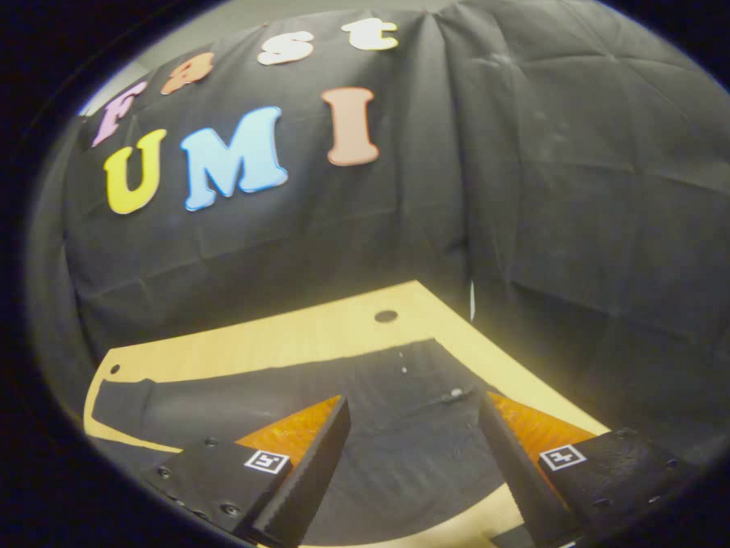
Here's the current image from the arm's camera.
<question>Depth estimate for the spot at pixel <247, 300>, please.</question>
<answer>~679 millimeters</answer>
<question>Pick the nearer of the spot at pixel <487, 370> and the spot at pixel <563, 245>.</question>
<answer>The spot at pixel <487, 370></answer>
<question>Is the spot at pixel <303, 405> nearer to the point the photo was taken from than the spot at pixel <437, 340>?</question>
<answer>Yes</answer>
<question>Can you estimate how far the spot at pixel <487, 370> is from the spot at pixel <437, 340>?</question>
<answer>~122 millimeters</answer>
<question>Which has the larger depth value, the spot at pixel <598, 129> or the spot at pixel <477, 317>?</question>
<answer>The spot at pixel <477, 317></answer>
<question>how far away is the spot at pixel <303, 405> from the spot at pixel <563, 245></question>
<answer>~709 millimeters</answer>
